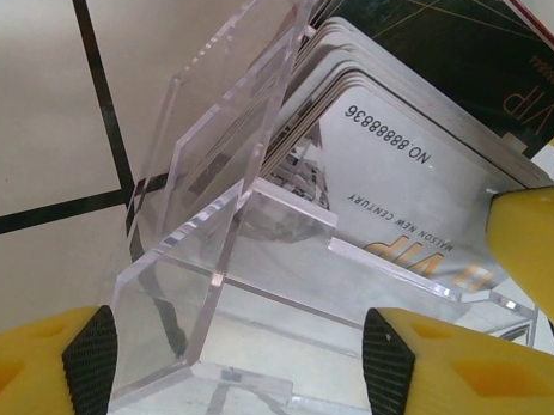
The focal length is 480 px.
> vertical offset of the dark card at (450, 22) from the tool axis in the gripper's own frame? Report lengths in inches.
Move the gripper 2.0 in up.
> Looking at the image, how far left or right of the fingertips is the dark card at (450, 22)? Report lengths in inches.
Probably 2.0 in to the right.
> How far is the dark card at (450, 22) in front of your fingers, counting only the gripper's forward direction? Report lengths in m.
Estimated 0.045 m.
